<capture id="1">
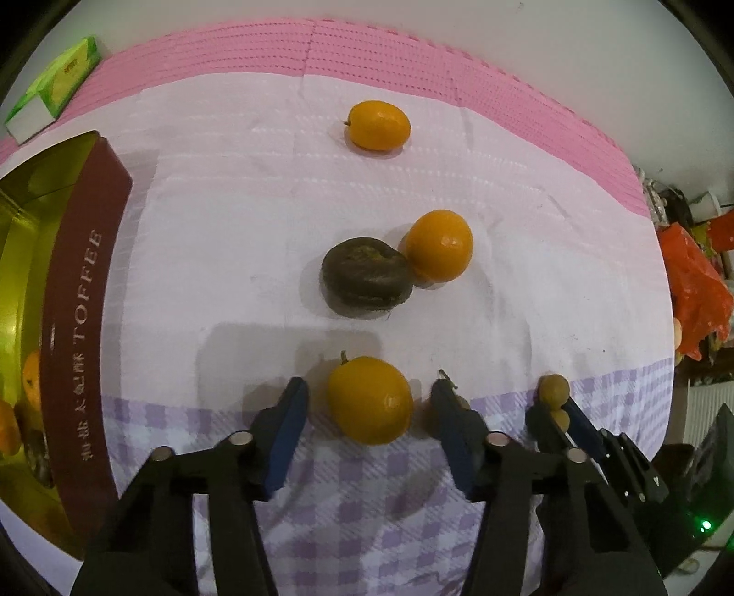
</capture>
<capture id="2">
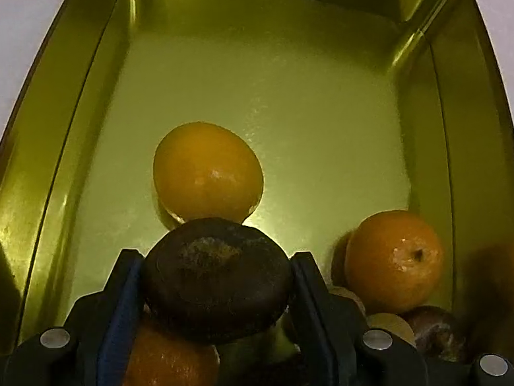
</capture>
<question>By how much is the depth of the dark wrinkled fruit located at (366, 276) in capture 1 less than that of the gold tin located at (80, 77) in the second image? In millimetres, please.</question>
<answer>49 mm</answer>
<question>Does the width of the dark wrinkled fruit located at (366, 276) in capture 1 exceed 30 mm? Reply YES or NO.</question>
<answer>YES</answer>
